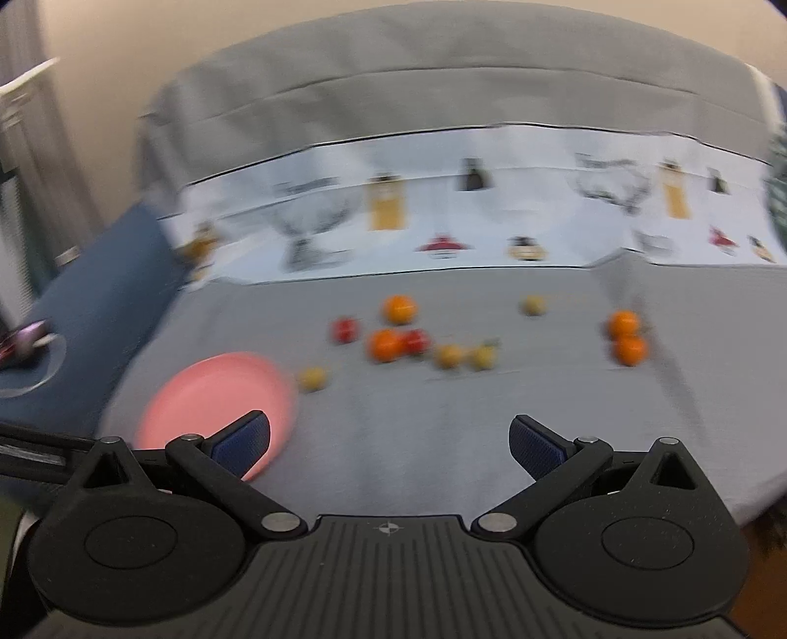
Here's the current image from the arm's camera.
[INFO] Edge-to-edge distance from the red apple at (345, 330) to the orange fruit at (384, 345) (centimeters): 1.9
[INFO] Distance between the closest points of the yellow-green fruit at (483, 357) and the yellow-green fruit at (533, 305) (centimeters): 7.9
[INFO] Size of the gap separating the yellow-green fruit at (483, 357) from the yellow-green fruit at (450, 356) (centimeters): 0.9
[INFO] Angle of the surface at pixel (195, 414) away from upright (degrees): 85
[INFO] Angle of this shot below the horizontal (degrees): 41
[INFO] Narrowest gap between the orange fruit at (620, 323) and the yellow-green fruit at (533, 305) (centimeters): 8.8
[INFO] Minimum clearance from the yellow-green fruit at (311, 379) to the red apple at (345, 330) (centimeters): 5.1
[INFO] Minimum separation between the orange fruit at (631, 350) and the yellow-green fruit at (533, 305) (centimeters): 10.6
